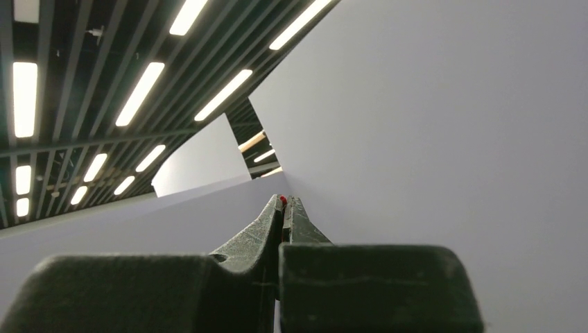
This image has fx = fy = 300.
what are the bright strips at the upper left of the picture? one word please lights
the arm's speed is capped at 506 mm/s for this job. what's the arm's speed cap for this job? it's capped at 506 mm/s.
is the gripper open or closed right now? closed or nearly closed
At what distance from the camera does the dark slatted ceiling located at [62, 41] appear? (Unit: feet) Digits only. 6.2
Which object lies further away from the lens, the pale wall located at [450, 125] or point [188, 73]? point [188, 73]
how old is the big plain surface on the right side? i can't tell its age from a photo.
